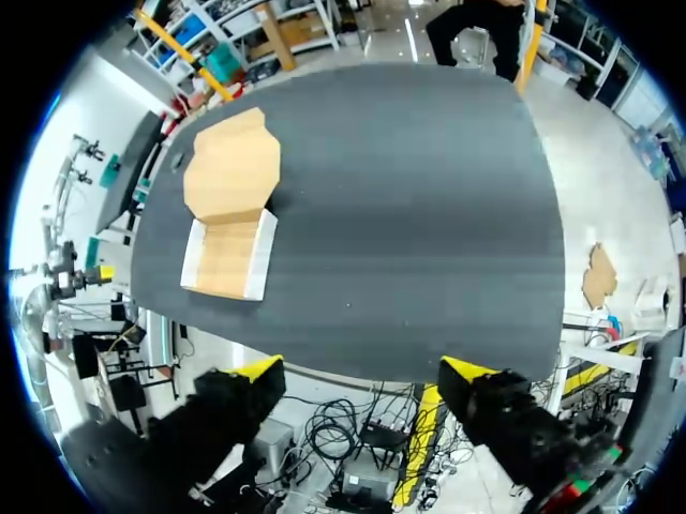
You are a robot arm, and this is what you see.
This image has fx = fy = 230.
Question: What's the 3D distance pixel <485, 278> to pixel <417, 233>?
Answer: 118 millimetres

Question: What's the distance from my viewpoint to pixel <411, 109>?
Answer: 345 millimetres

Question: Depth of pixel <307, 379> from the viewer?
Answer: 984 millimetres

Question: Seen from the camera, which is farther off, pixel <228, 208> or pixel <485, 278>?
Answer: Pixel <228, 208>

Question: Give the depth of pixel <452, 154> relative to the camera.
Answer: 316 millimetres

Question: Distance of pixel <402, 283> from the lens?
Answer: 306 millimetres

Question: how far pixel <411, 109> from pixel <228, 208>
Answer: 391 millimetres

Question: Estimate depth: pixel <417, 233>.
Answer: 311 millimetres

